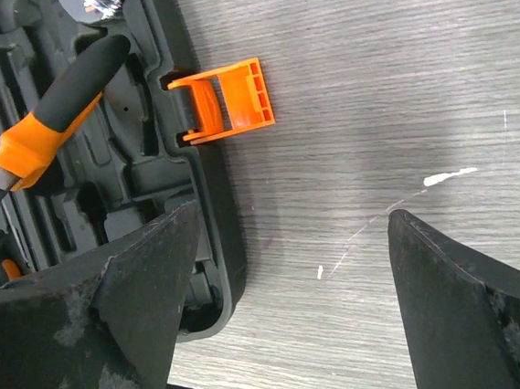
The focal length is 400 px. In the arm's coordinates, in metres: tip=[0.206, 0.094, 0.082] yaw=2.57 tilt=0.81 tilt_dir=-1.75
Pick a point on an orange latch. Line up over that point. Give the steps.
Orange latch: pixel (239, 78)
Going straight down, the gripper lands at: (344, 184)
Offset right in the image ≈ -0.056 m
Offset up in the image ≈ 0.056 m
Image right, in the arm's axes = (cos(yaw), sin(yaw)) = (cos(2.57), sin(2.57)) = (-0.841, 0.541)
Image up, in the arm's axes = (-sin(yaw), cos(yaw)) = (-0.541, -0.841)
Move = offset right · image right + offset up · image up = -0.056 · (-0.841, 0.541) + 0.056 · (-0.541, -0.841) = (0.017, -0.077) m
Goal = tip + move = (0.206, 0.094) + (0.017, -0.077) = (0.223, 0.017) m
Distance to move = √(0.017² + (-0.077)²) = 0.079 m
Lined up before moving (within 0.02 m)? 0.079 ≥ 0.02, so no
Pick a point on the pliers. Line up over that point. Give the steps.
Pliers: pixel (32, 140)
Going straight down, the gripper lands at: (344, 184)
Offset right in the image ≈ -0.117 m
Offset up in the image ≈ 0.026 m
Image right, in the arm's axes = (cos(yaw), sin(yaw)) = (cos(2.57), sin(2.57)) = (-0.841, 0.541)
Image up, in the arm's axes = (-sin(yaw), cos(yaw)) = (-0.541, -0.841)
Move = offset right · image right + offset up · image up = -0.117 · (-0.841, 0.541) + 0.026 · (-0.541, -0.841) = (0.084, -0.085) m
Goal = tip + move = (0.206, 0.094) + (0.084, -0.085) = (0.290, 0.009) m
Distance to move = √(0.084² + (-0.085)²) = 0.120 m
Lined up before moving (within 0.02 m)? 0.120 ≥ 0.02, so no
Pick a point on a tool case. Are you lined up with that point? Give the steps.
Tool case: pixel (137, 164)
Going straight down, the gripper lands at: (344, 184)
Offset right in the image ≈ -0.132 m
Offset up in the image ≈ 0.005 m
Image right, in the arm's axes = (cos(yaw), sin(yaw)) = (cos(2.57), sin(2.57)) = (-0.841, 0.541)
Image up, in the arm's axes = (-sin(yaw), cos(yaw)) = (-0.541, -0.841)
Move = offset right · image right + offset up · image up = -0.132 · (-0.841, 0.541) + 0.005 · (-0.541, -0.841) = (0.108, -0.076) m
Goal = tip + move = (0.206, 0.094) + (0.108, -0.076) = (0.314, 0.018) m
Distance to move = √(0.108² + (-0.076)²) = 0.132 m
Lined up (within 0.02 m)? 0.132 ≥ 0.02, so no
